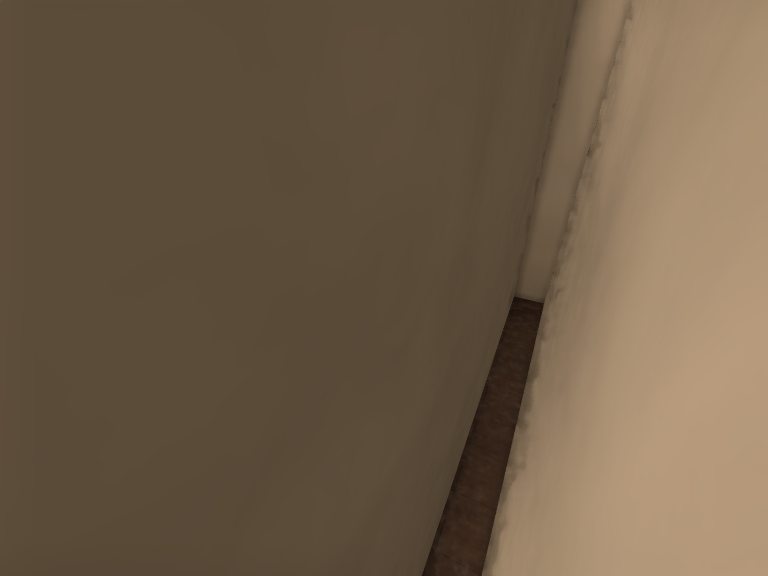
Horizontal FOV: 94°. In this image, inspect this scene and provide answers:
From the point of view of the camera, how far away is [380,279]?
33.4 cm

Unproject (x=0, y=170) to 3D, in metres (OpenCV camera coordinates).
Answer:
(-0.100, -0.031, 0.093)

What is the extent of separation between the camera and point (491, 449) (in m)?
1.694

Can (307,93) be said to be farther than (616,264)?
No

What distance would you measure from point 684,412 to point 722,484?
0.137ft

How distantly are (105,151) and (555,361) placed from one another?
0.767 meters

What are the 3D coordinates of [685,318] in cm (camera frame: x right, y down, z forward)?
(14.6, 1.5, 17.3)

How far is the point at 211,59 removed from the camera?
13.7 centimetres

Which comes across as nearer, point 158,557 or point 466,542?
point 158,557

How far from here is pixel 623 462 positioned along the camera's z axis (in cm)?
20.4

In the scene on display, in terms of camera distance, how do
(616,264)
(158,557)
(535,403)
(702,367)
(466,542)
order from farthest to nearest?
(466,542), (535,403), (616,264), (158,557), (702,367)

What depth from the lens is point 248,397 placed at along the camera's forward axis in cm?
20.4

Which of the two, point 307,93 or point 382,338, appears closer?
point 307,93

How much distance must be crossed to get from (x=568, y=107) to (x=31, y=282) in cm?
210.5

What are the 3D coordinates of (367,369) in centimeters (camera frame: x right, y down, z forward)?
(-1.6, 8.2, 35.8)

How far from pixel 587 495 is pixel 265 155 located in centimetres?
30.7

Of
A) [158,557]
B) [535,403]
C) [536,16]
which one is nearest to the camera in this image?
[158,557]

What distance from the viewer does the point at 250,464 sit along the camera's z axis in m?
0.221

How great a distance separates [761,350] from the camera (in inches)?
4.42

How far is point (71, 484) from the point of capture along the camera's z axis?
128mm

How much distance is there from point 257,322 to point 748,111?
0.259 m

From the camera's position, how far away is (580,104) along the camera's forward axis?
171.0 cm

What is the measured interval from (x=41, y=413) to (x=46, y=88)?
98 millimetres
